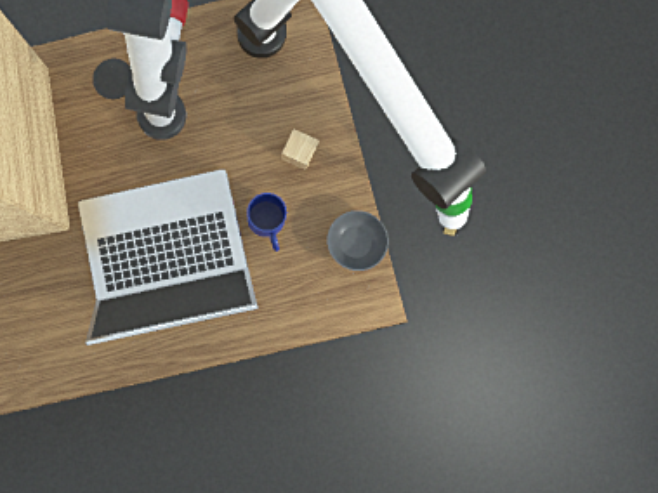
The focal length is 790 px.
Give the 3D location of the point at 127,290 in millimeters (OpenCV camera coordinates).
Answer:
(-405, 91, 1567)

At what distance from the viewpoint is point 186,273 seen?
1.581 meters

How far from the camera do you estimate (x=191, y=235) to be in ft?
5.210

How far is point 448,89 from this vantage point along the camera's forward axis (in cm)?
250.8

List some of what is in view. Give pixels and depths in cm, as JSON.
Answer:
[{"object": "coaster", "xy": [111, 78], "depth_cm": 160.7}, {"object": "laptop", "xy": [165, 256], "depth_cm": 158.0}, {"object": "bowl", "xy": [358, 240], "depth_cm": 162.9}, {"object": "mug", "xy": [266, 216], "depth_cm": 161.5}]

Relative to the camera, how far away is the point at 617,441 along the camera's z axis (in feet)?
8.090

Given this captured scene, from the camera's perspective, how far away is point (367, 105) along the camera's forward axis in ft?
8.136

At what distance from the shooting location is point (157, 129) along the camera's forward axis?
5.173 feet

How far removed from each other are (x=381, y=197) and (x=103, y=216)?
108.0cm

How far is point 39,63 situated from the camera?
1.520m

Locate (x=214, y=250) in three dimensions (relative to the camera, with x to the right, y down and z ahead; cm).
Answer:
(-23.2, 0.9, 159.1)

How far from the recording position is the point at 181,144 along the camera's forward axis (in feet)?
5.295
